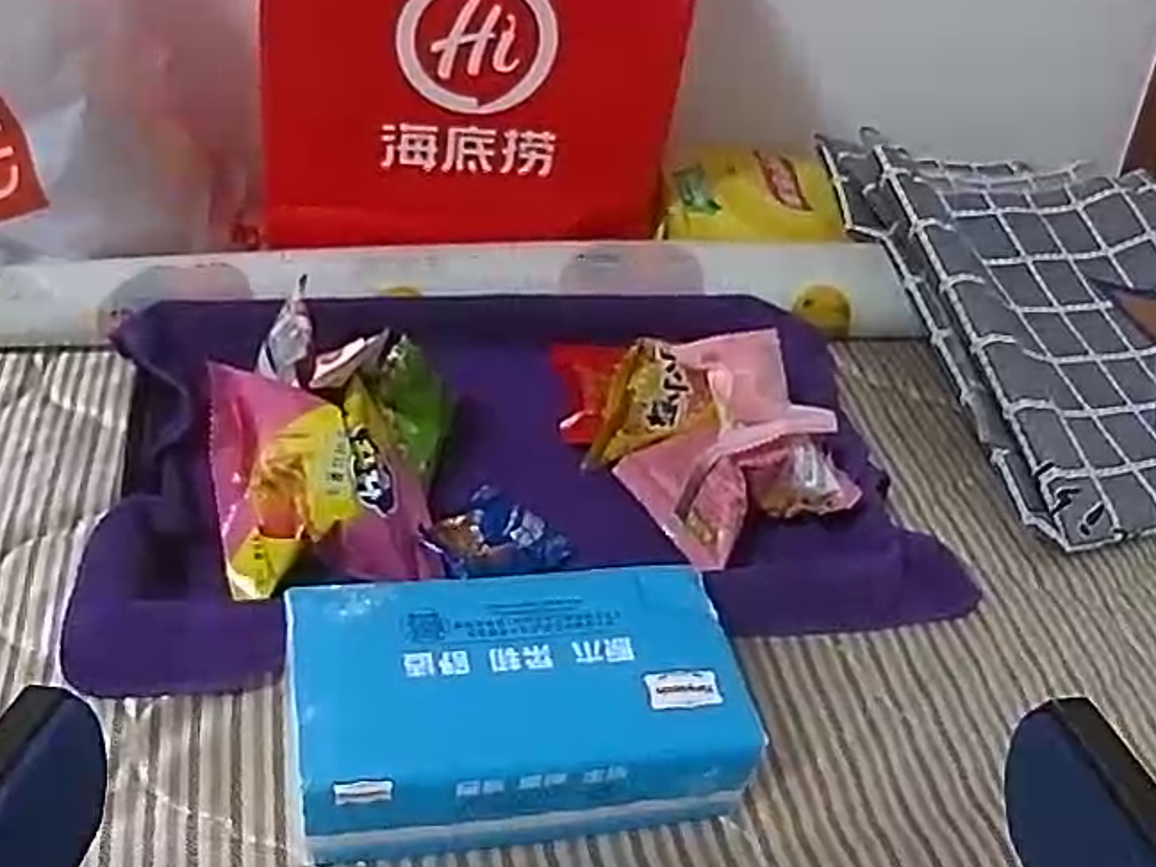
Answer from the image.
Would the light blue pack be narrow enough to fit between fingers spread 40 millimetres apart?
No.
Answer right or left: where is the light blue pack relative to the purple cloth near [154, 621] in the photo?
Right.
